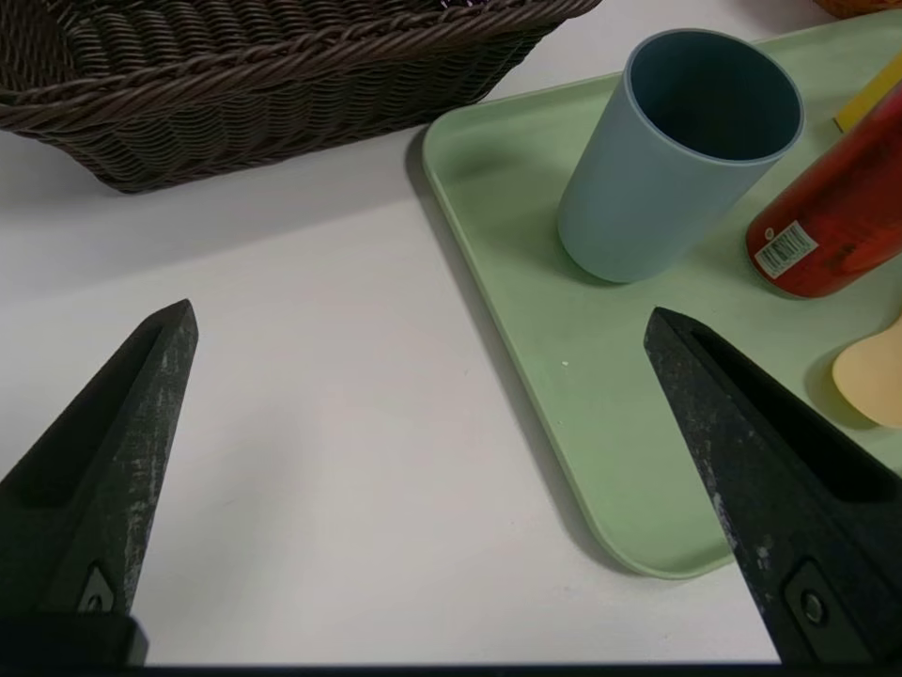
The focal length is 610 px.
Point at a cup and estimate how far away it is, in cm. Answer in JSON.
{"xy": [674, 160], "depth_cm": 22.6}
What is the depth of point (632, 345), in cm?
30.3
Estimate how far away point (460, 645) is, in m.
0.246
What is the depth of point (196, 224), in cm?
32.4
